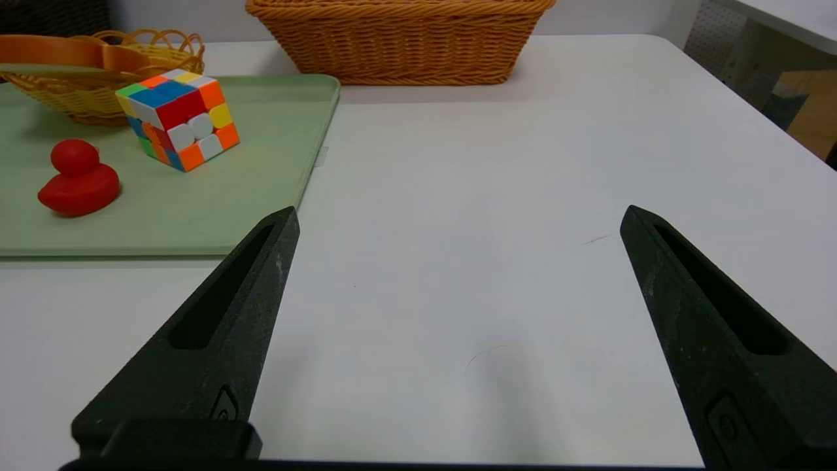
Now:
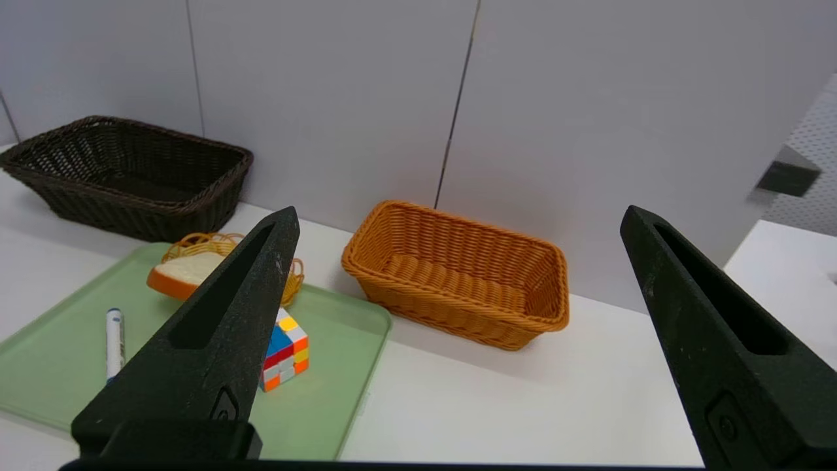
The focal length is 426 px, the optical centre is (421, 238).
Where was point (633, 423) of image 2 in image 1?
[662, 108]
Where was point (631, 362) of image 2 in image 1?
[640, 67]
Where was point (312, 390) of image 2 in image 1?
[249, 159]
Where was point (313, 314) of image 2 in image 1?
[236, 102]
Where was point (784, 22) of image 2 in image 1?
out of view
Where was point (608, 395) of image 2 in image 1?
[624, 94]
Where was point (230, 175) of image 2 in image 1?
out of view
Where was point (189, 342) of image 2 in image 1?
on the gripper
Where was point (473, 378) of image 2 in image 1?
[456, 111]
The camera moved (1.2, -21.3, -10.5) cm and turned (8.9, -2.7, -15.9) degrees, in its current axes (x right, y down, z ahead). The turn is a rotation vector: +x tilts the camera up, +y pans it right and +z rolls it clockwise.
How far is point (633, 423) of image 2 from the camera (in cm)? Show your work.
Same point in image 1: (662, 108)
Lens distortion: small
Corrected for the turn = (662, 108) rotated by (-8.9, 2.7, 15.9) degrees = (701, 247)
Disparity in y = 247 - 423 = -176 px
Pixels from centre = 247 - 238 = 9 px
Depth = (focal length × move down - pixels from centre × move ahead) / disparity = (426 × (-21.3) - 9 × (-10.5)) / (-176) = (-9073.8 - (-94.5)) / (-176) = -8979.3 / (-176) = 51.0 cm
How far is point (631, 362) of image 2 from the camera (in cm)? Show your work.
Same point in image 1: (640, 67)
Lens distortion: small
Corrected for the turn = (640, 67) rotated by (-8.9, 2.7, 15.9) degrees = (686, 203)
Disparity in y = 203 - 362 = -159 px
Pixels from centre = 203 - 238 = -35 px
Depth = (focal length × move down - pixels from centre × move ahead) / disparity = (426 × (-21.3) - (-35) × (-10.5)) / (-159) = (-9073.8 - 367.5) / (-159) = -9441.3 / (-159) = 59.4 cm
